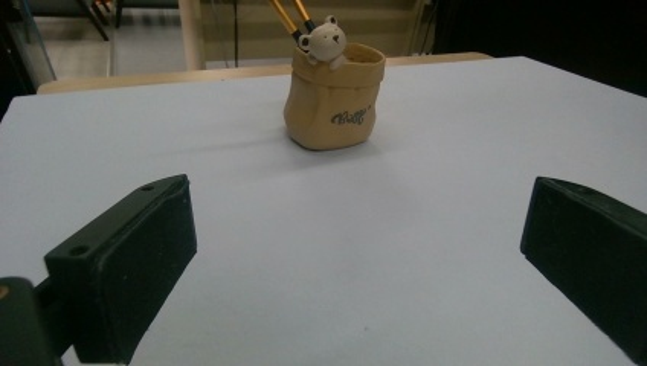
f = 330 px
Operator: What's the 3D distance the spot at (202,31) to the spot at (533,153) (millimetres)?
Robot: about 1474 mm
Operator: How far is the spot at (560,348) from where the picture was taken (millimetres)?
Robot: about 162 mm
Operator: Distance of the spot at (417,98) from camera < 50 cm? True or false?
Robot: true
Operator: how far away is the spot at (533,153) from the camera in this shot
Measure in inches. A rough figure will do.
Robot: about 13 in
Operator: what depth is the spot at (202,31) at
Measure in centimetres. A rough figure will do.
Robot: about 144 cm
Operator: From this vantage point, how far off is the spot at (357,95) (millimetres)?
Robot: about 269 mm
